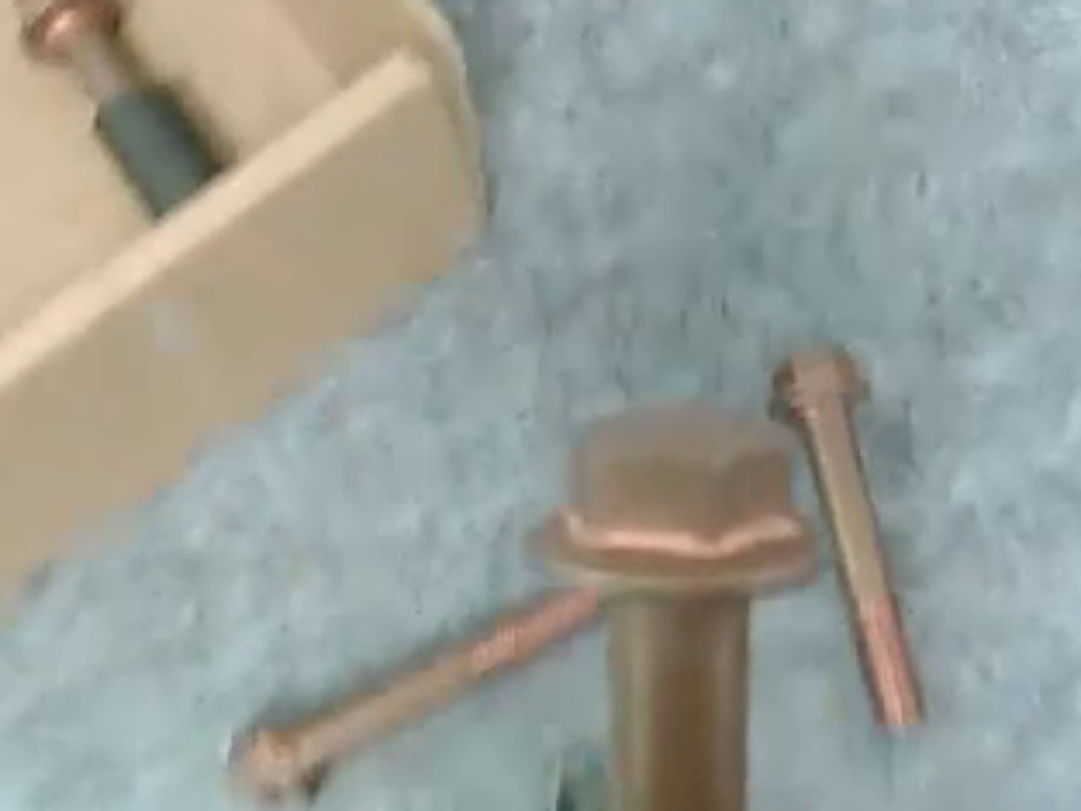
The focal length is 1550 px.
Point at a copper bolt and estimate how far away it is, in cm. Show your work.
Location: (820, 388)
Edge pixels: (811, 354), (877, 718)
Size in the image = √((877 - 811)² + (718 - 354)²) = 370 px
Real size ≈ 7.1 cm
Depth = focal length · real size / size in the image = 1550 · 7.1 / 370 = 29.7 cm
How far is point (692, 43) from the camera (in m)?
0.33
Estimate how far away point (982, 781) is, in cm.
30.4
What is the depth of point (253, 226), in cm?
24.9
